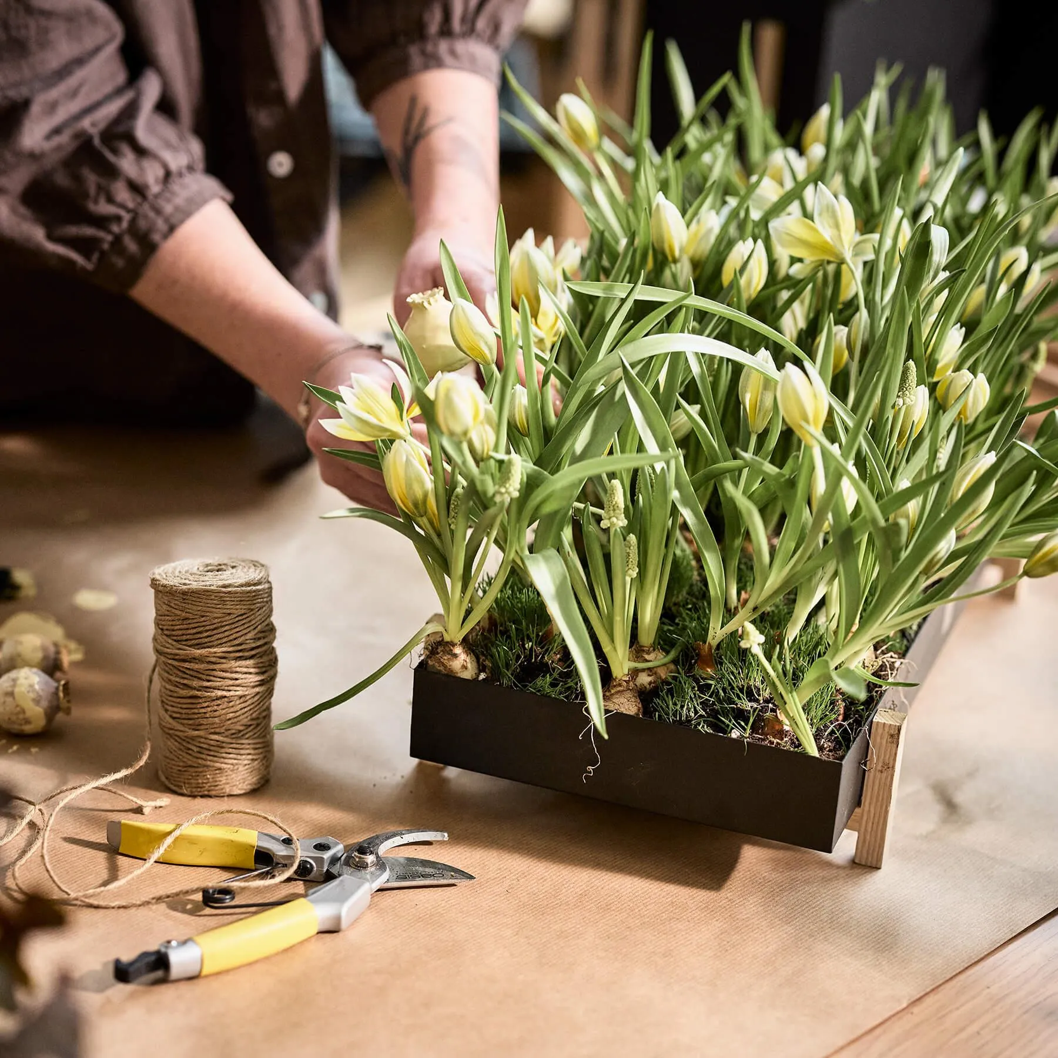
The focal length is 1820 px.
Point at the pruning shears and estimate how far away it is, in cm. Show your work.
Location: (281, 914)
Endpoints: (116, 958), (472, 876)
Span in the image = √((472 - 116)² + (958 - 876)²) = 365 px
True span ≈ 18.3 cm
Depth = focal length × true span / span in the image = 1820 × 18.3 / 365 = 91.2 cm
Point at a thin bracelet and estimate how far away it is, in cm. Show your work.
Location: (317, 370)
Endpoints: (297, 421), (354, 342)
Span in the image = √((354 - 297)² + (421 - 342)²) = 97 px
True span ≈ 6.3 cm
Depth = focal length × true span / span in the image = 1820 × 6.3 / 97 = 118.2 cm
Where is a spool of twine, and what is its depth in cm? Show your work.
Location: (214, 675)
Endpoints: (211, 561), (216, 796)
Span in the image = √((216 - 211)² + (796 - 561)²) = 235 px
True span ≈ 12.6 cm
Depth = focal length × true span / span in the image = 1820 × 12.6 / 235 = 97.6 cm
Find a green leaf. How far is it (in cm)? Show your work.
Location: (690, 304)
Endpoints: (569, 283), (806, 357)
Span in the image = √((806 - 569)² + (357 - 283)²) = 248 px
True span ≈ 12.8 cm
Depth = focal length × true span / span in the image = 1820 × 12.8 / 248 = 93.9 cm
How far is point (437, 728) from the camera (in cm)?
99.0
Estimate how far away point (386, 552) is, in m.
1.299
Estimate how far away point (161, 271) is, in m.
1.232
